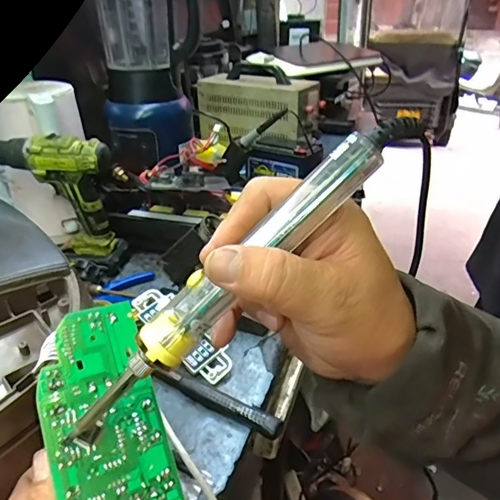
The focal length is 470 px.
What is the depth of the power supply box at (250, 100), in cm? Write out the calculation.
Edge pixels: (197, 96), (318, 102)
True span across the view: about 31.7 cm
Apparent span = sqrt((318 - 197)^2 + (102 - 96)^2) = 121 px
Depth = focal length * true span / apparent span = 470 * 31.7 / 121 = 123.1 cm
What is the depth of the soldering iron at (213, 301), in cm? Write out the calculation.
Edge pixels: (65, 442), (424, 126)
True span across the view: about 23.2 cm
Apparent span = sqrt((424 - 65)^2 + (442 - 126)^2) = 478 px
Depth = focal length * true span / apparent span = 470 * 23.2 / 478 = 22.8 cm
